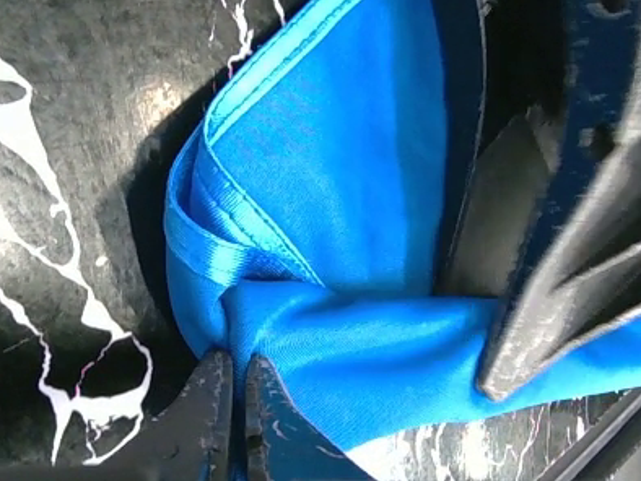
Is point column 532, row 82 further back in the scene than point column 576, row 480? No.
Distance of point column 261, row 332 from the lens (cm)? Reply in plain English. I'd estimate 14.4 cm.
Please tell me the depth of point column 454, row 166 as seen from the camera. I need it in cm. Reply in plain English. Approximately 20.2 cm.
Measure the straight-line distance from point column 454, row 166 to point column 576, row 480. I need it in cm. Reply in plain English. 21.8 cm or so.
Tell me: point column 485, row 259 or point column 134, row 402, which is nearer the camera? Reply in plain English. Point column 134, row 402 is nearer.
